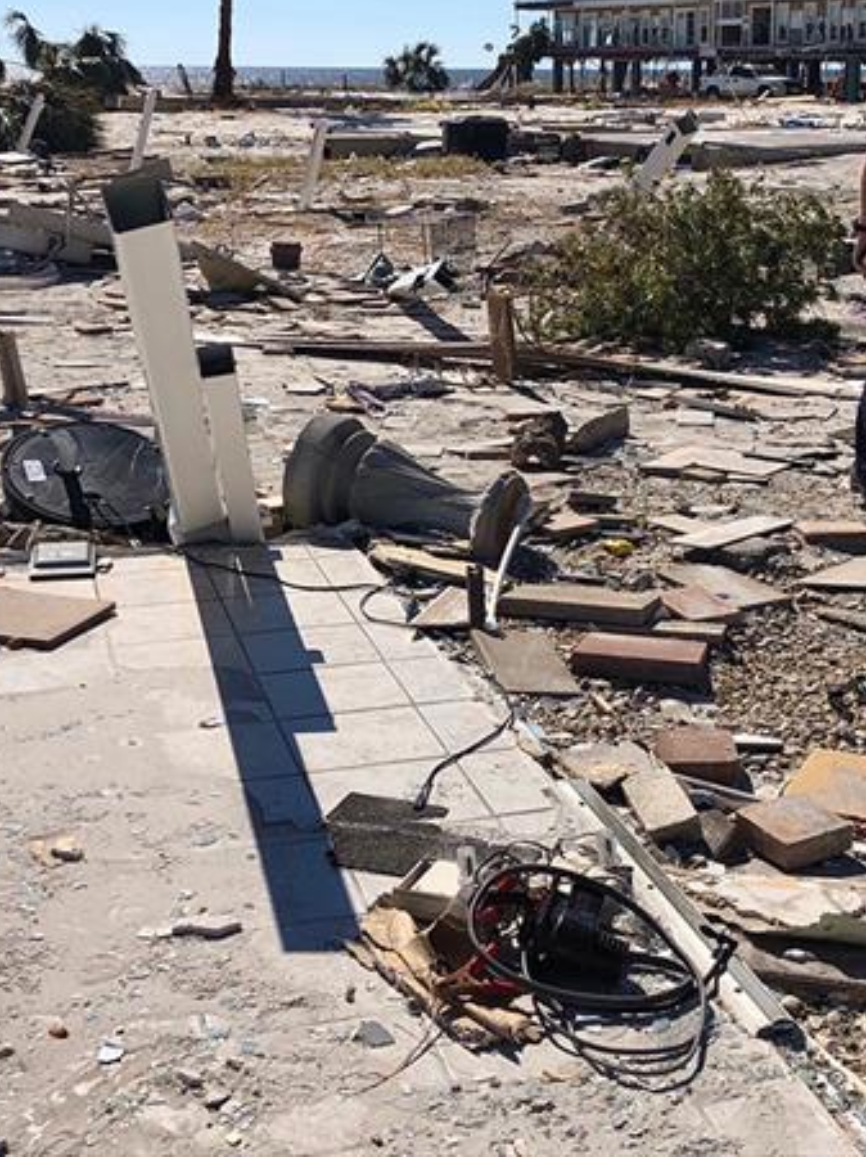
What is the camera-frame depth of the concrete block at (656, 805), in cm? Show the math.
Edge pixels: (640, 770), (682, 843)
Physical size across the line of sight ≈ 19.7 cm
Size in pixels = sqrt((682 - 640)^2 + (843 - 770)^2) = 84 px
Focal length ≈ 1720 px
Depth = focal length * physical size / size in pixels = 1720 * 19.7 / 84 = 403.4 cm
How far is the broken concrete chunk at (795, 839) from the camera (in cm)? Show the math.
Edge pixels: (739, 809), (844, 855)
Physical size across the line of sight ≈ 25.5 cm
Size in pixels = sqrt((844 - 739)^2 + (855 - 809)^2) = 115 px
Depth = focal length * physical size / size in pixels = 1720 * 25.5 / 115 = 381.4 cm
